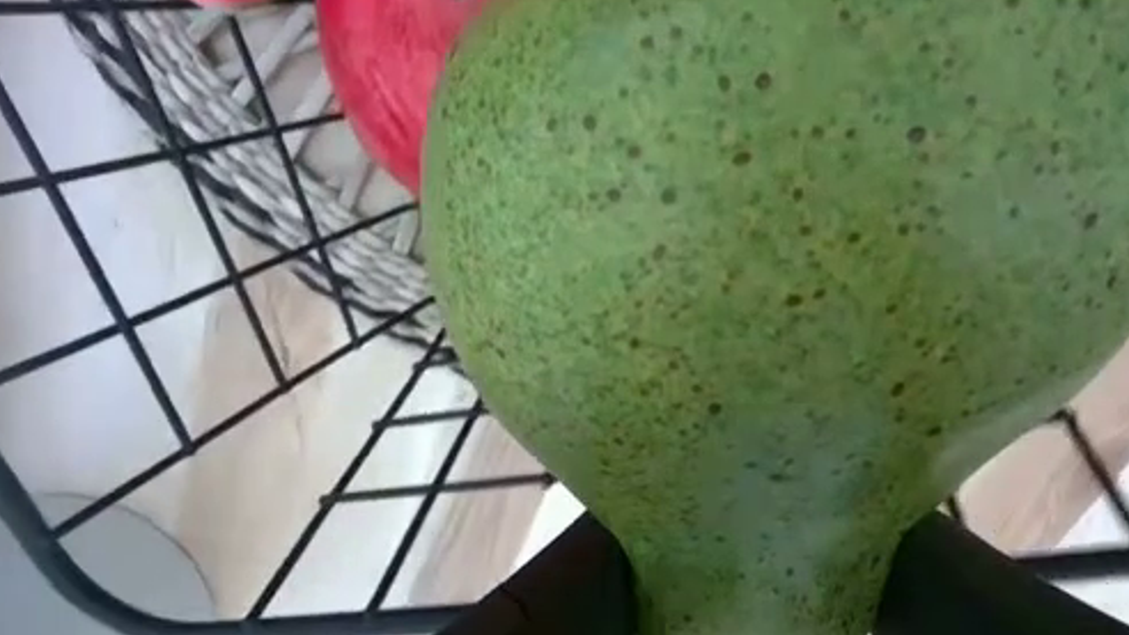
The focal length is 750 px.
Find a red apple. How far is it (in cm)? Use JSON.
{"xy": [393, 21], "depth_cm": 13.3}
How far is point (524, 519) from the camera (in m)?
0.28
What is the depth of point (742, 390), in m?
0.07
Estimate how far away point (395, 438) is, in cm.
26.7
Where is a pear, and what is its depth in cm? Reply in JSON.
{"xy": [811, 200], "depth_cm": 6.0}
